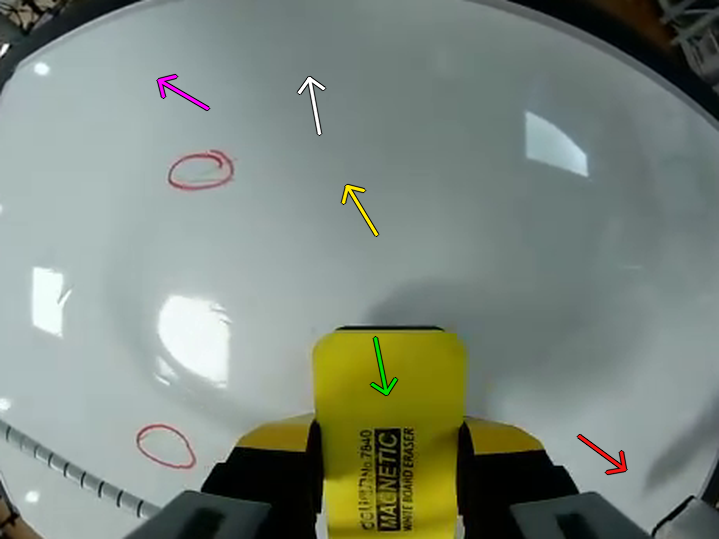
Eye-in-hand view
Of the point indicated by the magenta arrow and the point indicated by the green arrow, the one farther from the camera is the point indicated by the magenta arrow.
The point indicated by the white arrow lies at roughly one hundred fifty-five millimetres from the camera.
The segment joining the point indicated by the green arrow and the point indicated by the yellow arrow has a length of one hundred millimetres.
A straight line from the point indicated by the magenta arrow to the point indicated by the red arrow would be four hundred nineteen millimetres long.
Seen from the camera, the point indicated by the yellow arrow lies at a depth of one hundred fifty-four millimetres.
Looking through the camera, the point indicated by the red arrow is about one hundred forty-seven millimetres away.
